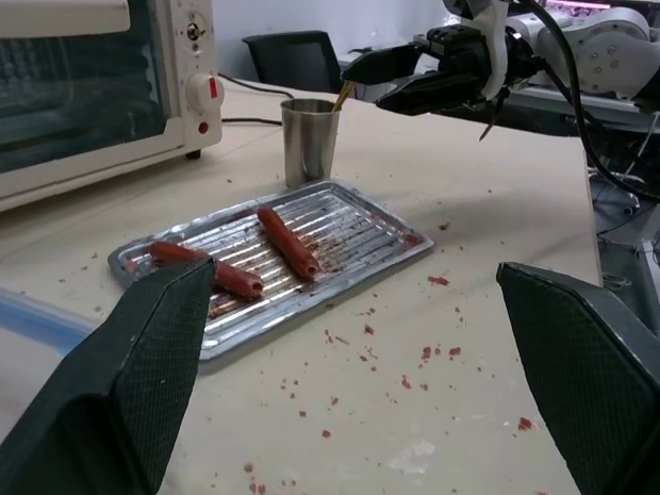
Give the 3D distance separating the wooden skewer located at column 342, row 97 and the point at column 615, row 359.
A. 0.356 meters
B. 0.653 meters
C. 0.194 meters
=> A
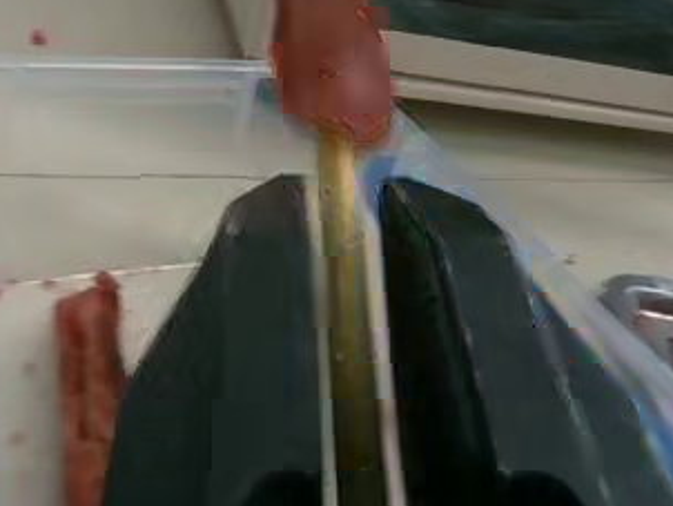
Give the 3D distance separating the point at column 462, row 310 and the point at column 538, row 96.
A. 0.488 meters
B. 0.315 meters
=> B
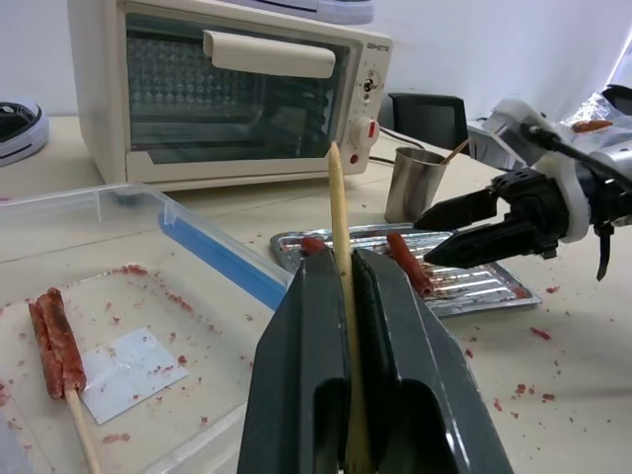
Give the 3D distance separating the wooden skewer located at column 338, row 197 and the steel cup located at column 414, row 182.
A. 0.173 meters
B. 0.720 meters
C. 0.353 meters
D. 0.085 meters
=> C
